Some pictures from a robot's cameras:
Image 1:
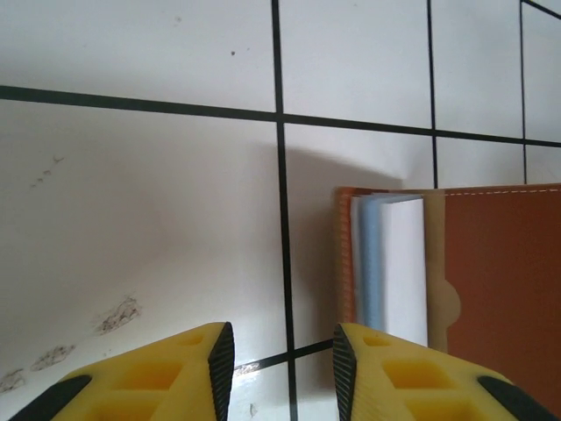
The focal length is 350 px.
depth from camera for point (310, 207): 6.0 inches.
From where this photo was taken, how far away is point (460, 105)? 8.1 inches.
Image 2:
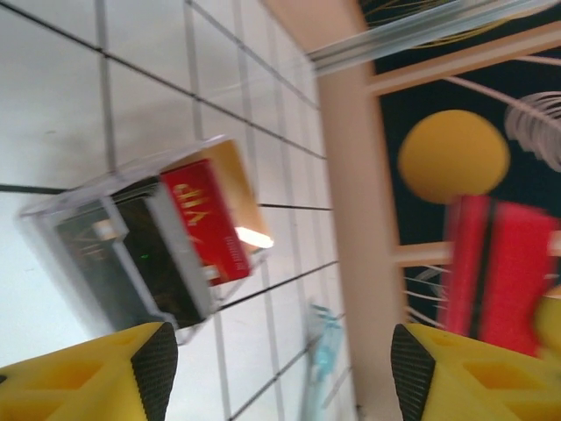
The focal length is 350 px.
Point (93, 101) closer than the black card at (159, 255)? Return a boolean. False
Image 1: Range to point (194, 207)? 5.0 inches.
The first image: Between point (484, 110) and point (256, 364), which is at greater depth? Point (484, 110).
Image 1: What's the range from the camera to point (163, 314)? 4.8 inches.
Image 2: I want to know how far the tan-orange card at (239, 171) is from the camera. 9.9 inches.
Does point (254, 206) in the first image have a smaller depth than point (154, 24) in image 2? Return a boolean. True
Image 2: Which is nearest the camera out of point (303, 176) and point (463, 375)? Point (463, 375).
